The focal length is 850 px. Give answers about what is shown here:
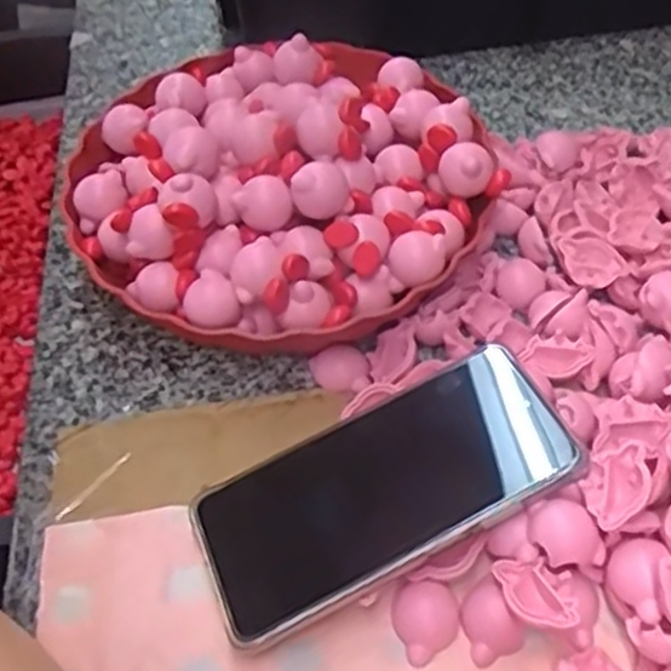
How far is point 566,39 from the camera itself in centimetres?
61.2

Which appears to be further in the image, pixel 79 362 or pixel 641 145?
pixel 641 145

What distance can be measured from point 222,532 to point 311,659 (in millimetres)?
66

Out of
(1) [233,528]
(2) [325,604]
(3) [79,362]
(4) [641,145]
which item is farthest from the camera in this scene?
(4) [641,145]

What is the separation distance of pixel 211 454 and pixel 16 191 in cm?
55.7

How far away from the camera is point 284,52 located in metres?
0.51

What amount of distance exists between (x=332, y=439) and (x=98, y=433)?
0.12 m

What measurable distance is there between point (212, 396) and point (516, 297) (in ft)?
0.56

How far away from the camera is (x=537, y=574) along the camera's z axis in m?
0.35

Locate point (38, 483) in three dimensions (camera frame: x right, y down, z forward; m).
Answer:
(-0.143, 0.071, 0.415)

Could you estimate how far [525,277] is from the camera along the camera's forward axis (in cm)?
45.9

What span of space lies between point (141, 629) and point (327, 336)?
0.509ft

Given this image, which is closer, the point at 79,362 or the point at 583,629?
the point at 583,629

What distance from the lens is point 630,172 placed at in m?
0.50

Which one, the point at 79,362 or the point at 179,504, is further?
the point at 79,362

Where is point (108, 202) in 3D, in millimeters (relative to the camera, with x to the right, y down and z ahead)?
(-127, -74, 470)

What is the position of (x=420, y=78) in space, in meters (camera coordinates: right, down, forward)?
(0.052, -0.156, 0.504)

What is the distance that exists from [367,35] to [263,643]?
403mm

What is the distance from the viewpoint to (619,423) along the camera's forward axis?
380mm

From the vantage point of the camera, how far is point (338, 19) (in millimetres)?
557

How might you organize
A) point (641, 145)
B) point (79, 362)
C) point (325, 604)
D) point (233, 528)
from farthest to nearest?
point (641, 145) → point (79, 362) → point (233, 528) → point (325, 604)

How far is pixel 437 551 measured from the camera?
35.6 centimetres

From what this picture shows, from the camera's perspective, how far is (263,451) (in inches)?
15.92
